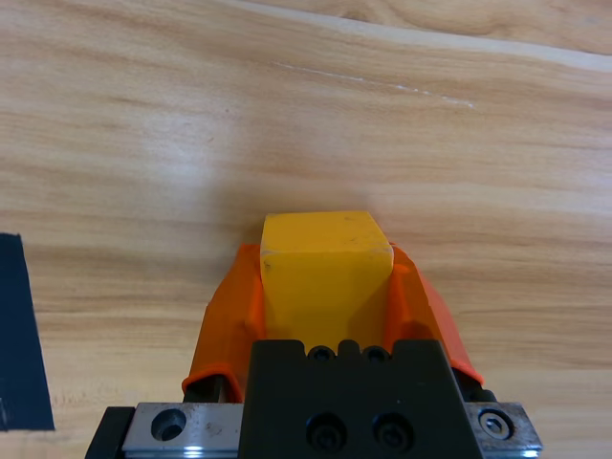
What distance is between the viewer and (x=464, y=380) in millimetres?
89

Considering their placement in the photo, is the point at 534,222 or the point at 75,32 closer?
the point at 75,32

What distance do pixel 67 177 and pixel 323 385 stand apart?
0.120m

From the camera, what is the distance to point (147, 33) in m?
0.120

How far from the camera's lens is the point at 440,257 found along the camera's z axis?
17.1cm

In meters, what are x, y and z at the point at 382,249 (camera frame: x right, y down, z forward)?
(0.024, 0.004, 0.118)

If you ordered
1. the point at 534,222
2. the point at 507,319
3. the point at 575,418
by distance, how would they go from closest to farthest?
the point at 534,222, the point at 507,319, the point at 575,418

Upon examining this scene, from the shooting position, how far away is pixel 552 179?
0.535 ft

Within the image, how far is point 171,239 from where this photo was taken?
149 mm

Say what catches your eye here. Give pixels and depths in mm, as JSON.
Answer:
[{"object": "yellow cube", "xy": [325, 261], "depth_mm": 117}]

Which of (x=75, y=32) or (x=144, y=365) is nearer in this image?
(x=75, y=32)

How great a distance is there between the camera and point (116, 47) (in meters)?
0.121

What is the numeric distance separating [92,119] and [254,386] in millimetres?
110

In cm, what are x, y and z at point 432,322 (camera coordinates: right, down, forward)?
(3.3, 2.2, 9.9)

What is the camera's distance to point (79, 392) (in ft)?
0.564

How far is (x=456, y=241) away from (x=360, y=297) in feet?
0.231

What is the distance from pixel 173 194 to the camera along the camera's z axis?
142 mm

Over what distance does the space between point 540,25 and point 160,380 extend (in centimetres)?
21.6
